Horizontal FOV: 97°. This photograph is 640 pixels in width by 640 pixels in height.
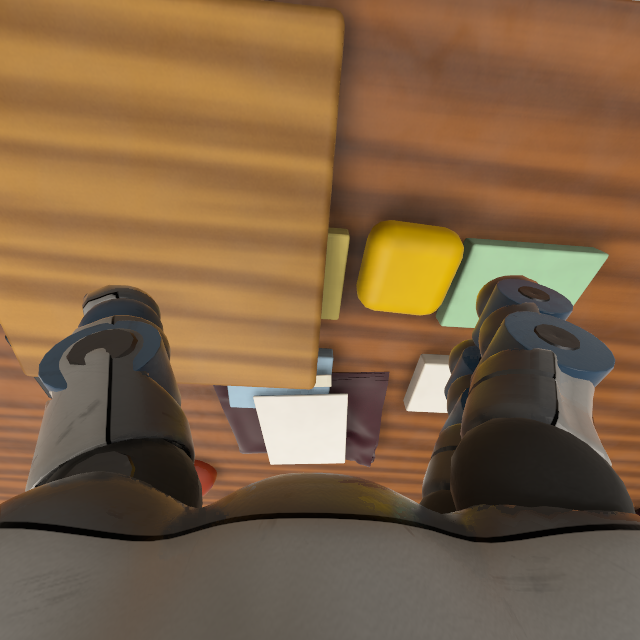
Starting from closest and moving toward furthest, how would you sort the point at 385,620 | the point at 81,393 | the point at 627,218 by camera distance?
the point at 385,620
the point at 81,393
the point at 627,218

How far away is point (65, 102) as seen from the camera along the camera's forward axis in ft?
0.661

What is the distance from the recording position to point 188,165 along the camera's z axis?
22.0cm

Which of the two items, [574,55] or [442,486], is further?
[574,55]

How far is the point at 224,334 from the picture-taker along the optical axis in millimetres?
286

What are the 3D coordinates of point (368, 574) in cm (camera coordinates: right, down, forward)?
(0.5, 2.4, 2.7)

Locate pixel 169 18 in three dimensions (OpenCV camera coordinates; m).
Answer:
(-0.098, -0.197, 0.183)

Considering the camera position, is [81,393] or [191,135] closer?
[81,393]

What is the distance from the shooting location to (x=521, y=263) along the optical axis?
28.3 centimetres

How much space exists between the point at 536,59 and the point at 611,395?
1.578 ft

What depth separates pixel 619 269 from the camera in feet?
1.021

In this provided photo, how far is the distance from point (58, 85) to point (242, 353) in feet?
0.804

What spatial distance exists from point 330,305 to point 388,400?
21.5 cm

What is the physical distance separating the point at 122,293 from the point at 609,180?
39.1 cm

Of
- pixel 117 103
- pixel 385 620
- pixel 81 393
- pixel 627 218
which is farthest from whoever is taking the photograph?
pixel 627 218

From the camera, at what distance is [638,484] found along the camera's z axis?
0.607 m

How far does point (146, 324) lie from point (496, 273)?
1.033 ft

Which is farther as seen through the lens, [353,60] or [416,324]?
[416,324]

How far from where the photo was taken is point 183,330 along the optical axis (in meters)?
0.283

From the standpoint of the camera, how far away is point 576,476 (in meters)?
0.041

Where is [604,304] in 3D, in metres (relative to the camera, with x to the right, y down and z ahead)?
(0.342, -0.019, 0.338)

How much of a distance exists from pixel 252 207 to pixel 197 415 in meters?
0.368

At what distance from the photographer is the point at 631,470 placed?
571mm
